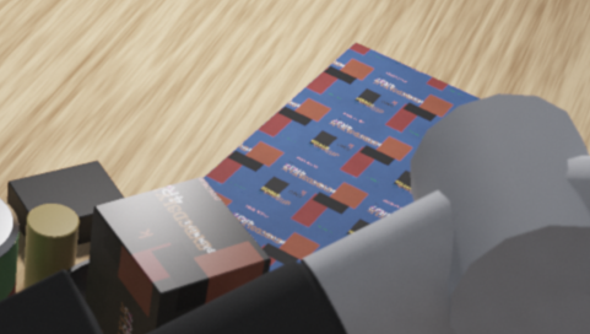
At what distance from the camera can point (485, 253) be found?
1.539ft

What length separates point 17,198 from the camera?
106.1 centimetres

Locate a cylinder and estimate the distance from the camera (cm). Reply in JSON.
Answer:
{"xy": [49, 242], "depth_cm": 98.1}

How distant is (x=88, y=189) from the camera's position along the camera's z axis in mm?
1077

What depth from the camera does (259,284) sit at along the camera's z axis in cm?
49.1

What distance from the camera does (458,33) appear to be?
4.467 feet

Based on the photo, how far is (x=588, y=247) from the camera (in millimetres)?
473
